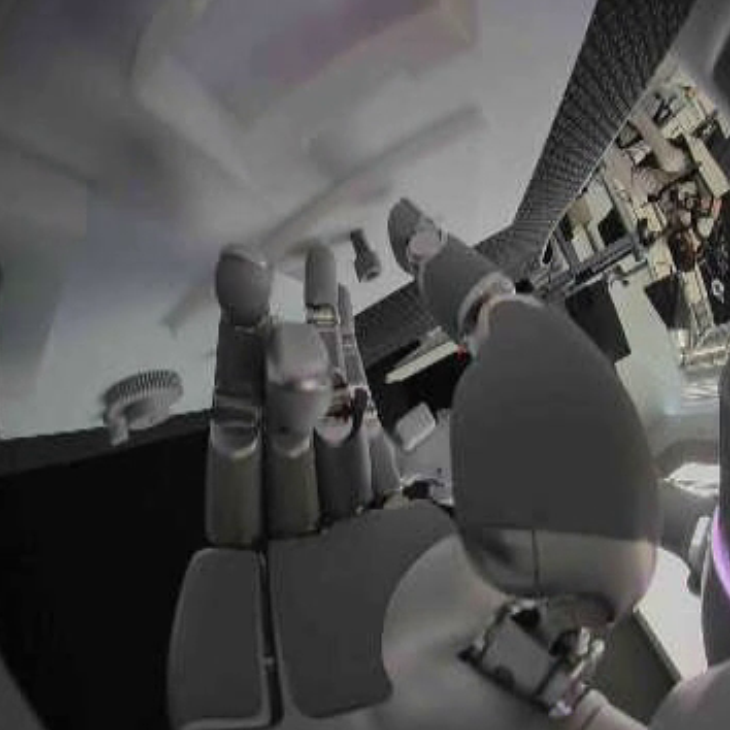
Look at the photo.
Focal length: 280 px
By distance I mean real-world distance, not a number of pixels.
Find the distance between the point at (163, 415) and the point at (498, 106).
Roughly 26 cm
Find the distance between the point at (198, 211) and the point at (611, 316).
Roughly 130 cm
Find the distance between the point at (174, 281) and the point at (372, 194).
Roughly 9 cm
